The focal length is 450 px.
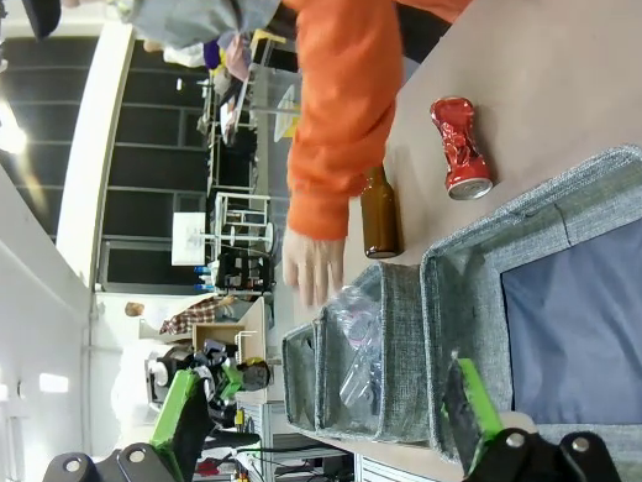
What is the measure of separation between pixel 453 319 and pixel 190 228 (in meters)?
4.614

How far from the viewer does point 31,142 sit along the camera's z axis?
16.433ft

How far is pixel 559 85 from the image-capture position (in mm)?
377

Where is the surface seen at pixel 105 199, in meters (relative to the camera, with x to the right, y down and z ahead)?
(-2.903, -0.573, 5.558)

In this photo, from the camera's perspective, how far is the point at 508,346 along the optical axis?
42.9 cm

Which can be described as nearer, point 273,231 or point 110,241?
point 273,231

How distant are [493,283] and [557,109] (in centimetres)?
19.4

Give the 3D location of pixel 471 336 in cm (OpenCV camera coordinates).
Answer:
(16.4, 10.4, 46.3)

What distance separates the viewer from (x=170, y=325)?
399.4cm

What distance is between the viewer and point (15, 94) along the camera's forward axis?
5063 mm

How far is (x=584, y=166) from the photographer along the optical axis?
26.6 centimetres

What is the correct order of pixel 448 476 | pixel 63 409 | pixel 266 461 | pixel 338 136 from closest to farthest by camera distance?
pixel 338 136, pixel 448 476, pixel 266 461, pixel 63 409

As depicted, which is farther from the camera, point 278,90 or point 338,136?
point 278,90

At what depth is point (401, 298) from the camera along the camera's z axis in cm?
51.5

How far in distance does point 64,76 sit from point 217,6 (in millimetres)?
5592

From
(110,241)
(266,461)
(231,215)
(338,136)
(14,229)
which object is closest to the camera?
(338,136)

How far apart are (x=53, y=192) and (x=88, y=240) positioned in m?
0.801

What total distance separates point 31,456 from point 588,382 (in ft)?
12.705

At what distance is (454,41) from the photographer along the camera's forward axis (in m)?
0.552

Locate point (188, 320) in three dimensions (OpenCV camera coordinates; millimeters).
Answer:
(-1216, 726, 3940)

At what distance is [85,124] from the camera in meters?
5.429

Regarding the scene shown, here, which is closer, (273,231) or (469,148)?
(469,148)

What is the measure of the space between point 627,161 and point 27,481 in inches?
154.63
